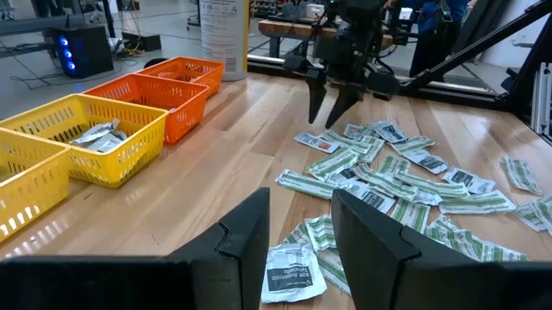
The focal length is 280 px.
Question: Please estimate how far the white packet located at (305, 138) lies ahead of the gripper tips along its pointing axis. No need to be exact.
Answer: 34cm.

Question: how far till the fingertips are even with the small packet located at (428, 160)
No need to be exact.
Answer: 29cm.

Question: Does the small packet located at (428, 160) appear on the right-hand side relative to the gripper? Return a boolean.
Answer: True

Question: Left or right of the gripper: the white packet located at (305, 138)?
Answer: Right.

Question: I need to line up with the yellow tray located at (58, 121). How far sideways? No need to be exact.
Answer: Left 30cm.

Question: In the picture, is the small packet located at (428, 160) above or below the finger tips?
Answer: Above.

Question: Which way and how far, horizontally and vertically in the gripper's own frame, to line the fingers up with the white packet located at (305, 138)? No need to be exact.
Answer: Right 3cm and down 7cm.

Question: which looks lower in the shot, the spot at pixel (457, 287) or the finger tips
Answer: The spot at pixel (457, 287).

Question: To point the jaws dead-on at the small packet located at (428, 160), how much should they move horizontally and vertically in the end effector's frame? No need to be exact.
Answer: Right 21cm and down 9cm.

